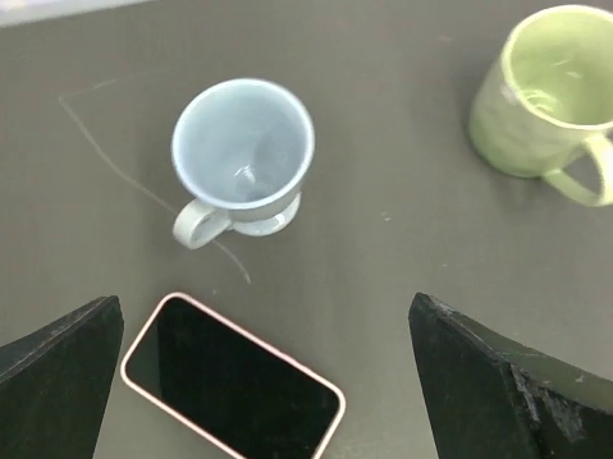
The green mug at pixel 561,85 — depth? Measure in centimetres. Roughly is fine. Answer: 35
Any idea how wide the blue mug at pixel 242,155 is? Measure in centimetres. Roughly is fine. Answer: 8
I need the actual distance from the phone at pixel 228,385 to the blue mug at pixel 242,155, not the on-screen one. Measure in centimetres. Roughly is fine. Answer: 17
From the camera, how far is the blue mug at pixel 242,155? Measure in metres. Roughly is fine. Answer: 0.37
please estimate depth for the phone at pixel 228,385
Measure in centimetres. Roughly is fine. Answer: 35
